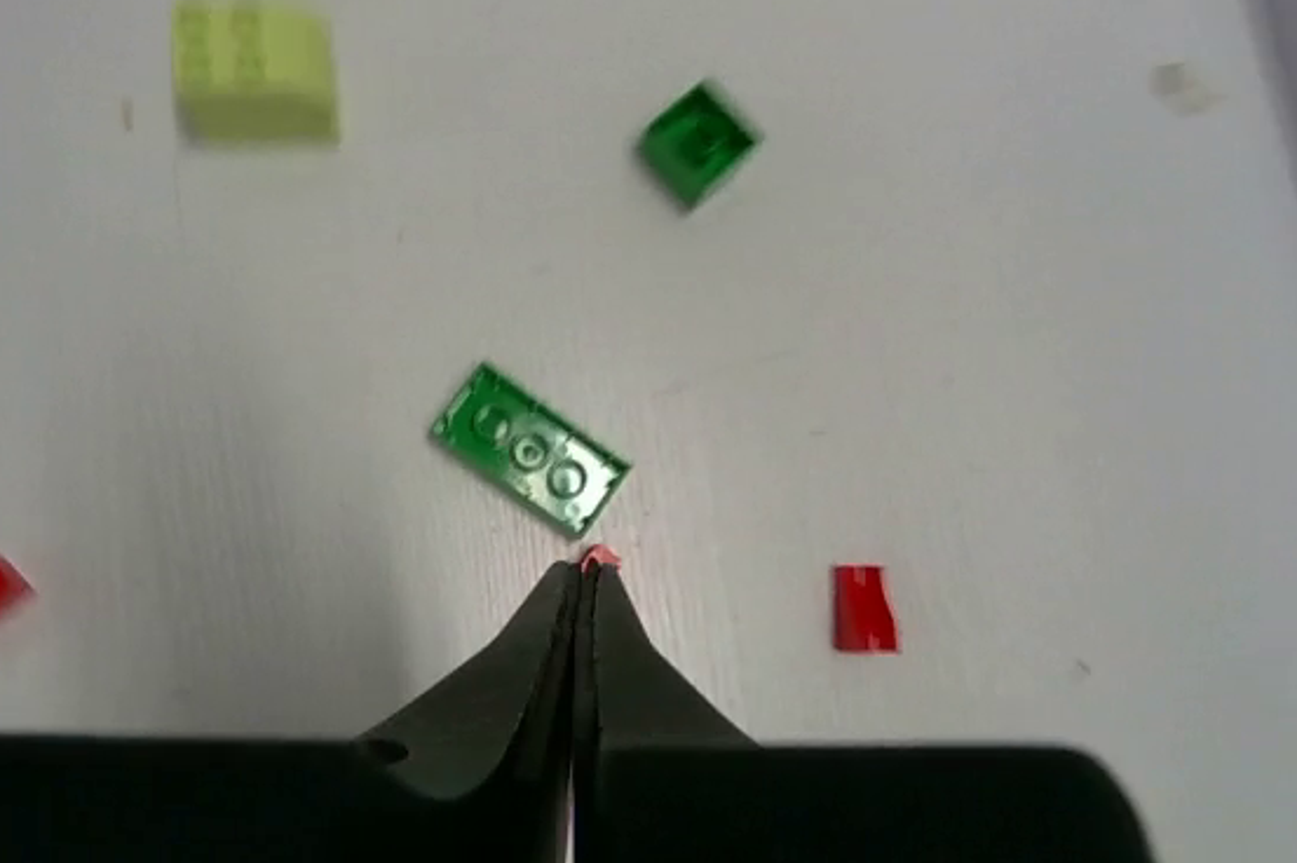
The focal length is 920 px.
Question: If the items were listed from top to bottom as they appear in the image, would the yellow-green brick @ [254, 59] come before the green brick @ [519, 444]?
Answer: yes

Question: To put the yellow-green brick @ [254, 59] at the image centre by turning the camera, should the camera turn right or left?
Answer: left

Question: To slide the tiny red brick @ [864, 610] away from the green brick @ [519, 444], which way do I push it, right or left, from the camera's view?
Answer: right

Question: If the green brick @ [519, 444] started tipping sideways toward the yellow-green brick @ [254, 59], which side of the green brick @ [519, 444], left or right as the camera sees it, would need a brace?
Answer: left

